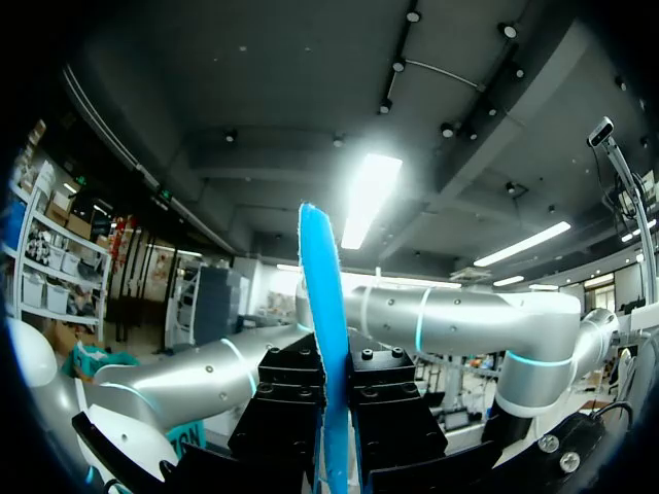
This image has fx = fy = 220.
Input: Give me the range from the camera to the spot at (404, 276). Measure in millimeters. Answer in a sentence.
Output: The depth of the spot at (404, 276) is 4454 millimeters.
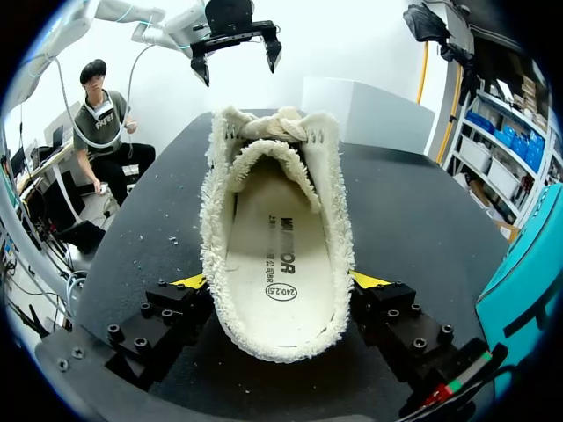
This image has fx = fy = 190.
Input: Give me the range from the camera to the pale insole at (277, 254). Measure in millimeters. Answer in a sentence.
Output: The depth of the pale insole at (277, 254) is 116 millimeters.
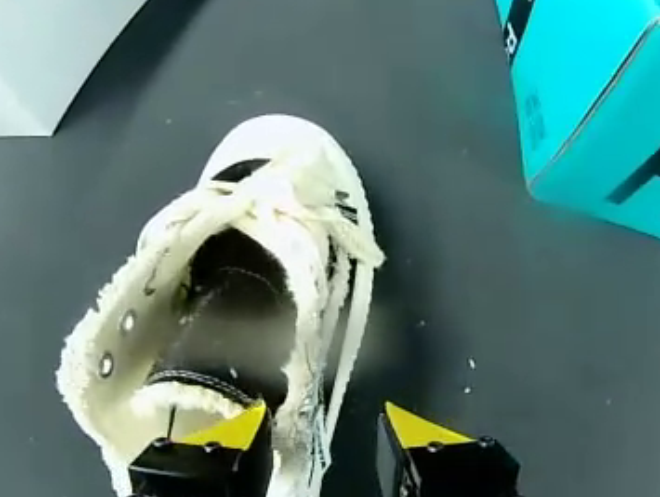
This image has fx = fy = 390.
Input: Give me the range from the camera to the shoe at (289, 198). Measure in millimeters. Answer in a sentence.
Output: The depth of the shoe at (289, 198) is 142 millimeters.
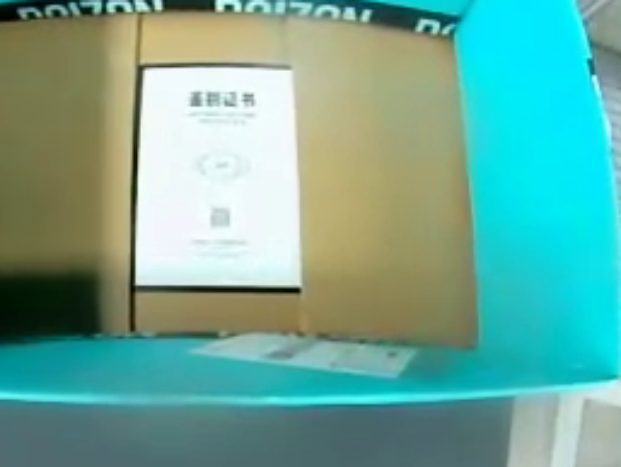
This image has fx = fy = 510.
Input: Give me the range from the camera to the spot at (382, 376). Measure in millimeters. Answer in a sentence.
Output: The depth of the spot at (382, 376) is 229 millimeters.
